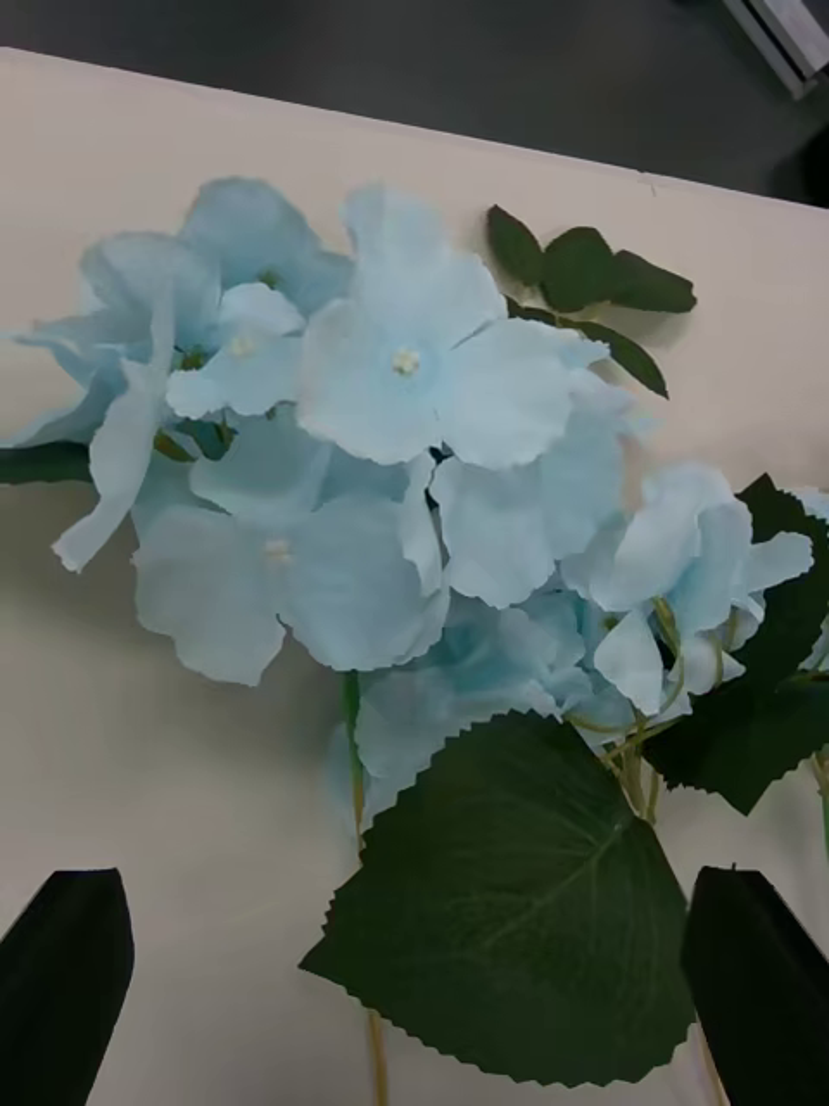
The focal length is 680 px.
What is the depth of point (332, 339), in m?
0.123
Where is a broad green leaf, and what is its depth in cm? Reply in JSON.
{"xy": [518, 901], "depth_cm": 16.0}
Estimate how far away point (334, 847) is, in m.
0.209
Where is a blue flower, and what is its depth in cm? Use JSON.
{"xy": [418, 339], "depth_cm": 13.8}
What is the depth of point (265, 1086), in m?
0.185
